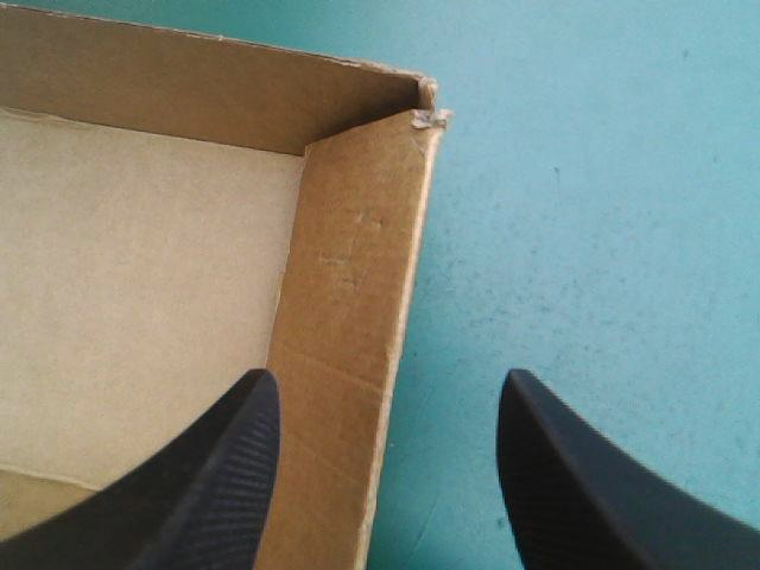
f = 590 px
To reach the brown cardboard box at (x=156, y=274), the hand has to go left.
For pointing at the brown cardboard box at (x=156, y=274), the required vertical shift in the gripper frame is down.
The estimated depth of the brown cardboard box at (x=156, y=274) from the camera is 27.8 cm.
